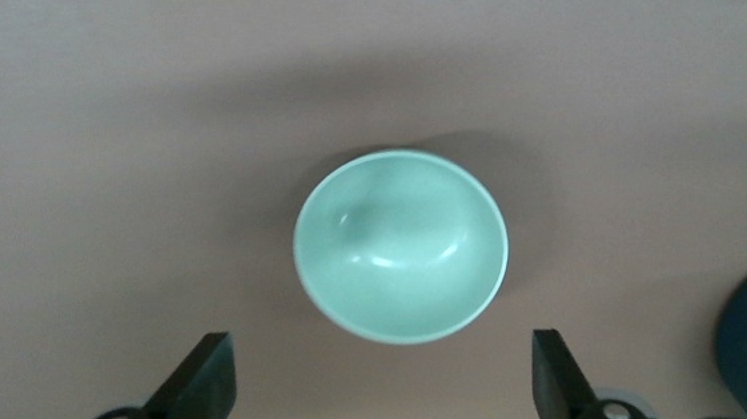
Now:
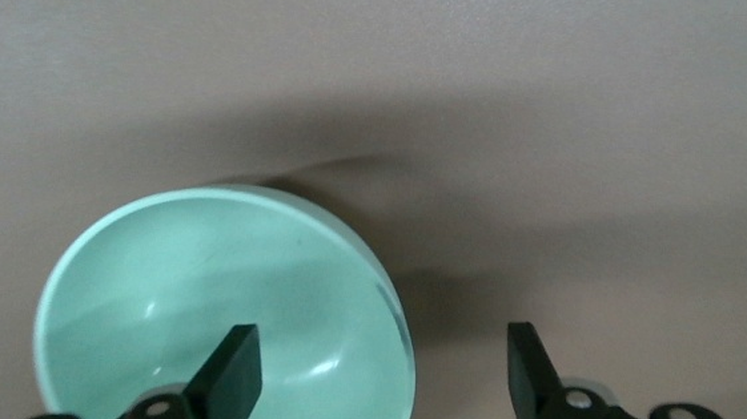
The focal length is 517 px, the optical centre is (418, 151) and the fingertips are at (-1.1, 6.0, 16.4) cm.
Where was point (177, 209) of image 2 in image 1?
[361, 167]
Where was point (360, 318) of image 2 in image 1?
[472, 220]
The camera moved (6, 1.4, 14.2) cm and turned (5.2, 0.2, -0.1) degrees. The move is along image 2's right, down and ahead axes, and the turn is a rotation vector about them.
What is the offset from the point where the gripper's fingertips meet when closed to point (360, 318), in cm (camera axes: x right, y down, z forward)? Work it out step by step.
In image 1: (472, 220)
Lens distortion: small
With the camera's turn undone = (472, 220) rotated by (-5.2, -0.2, 0.1) degrees = (471, 269)
Disparity in x = 471 − 360 = 111 px
Pixels from centre = 471 − 418 = 53 px
Depth = (focal length × move right − pixels from centre × move ahead) ÷ disparity = (517 × 6 − 53 × 14.2) ÷ 111 = (3102 − 752.6) ÷ 111 = 2349.4 ÷ 111 = 21.2 cm
Right of the camera = (x − centre x) × depth ÷ focal length = (360 − 418) × 21.2 ÷ 517 = -2.4 cm
Down from the camera = (y − centre y) × depth ÷ focal length = (318 − 151) × 21.2 ÷ 517 = 6.8 cm
Offset = (right, down, depth) − fingertips = (-2.4, 6.8, 21.2) − (-1.1, 6.0, 16.4) = (-1.3, 0.8, 4.8) cm
Between the fingers? no
